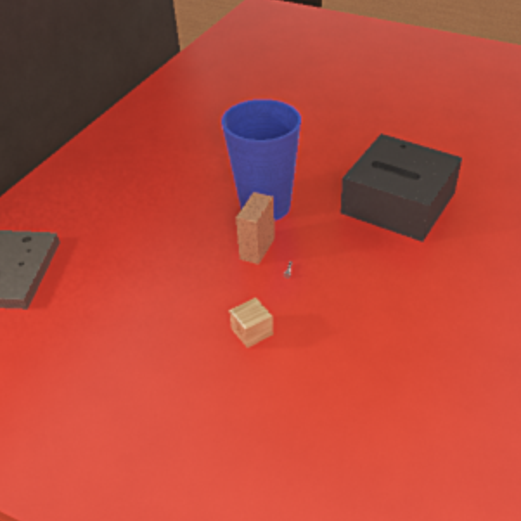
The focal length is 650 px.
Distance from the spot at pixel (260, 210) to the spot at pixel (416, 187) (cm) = 16.1
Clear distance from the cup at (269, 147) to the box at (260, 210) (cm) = 1.5
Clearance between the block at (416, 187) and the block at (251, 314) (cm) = 17.1
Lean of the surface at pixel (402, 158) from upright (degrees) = 89
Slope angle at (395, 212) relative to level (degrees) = 90
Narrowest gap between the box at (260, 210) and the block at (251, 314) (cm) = 7.0
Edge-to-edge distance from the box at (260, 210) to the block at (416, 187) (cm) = 8.1
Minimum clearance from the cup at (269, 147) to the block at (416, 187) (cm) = 4.9
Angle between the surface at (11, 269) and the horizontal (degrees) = 1
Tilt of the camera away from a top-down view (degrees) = 47
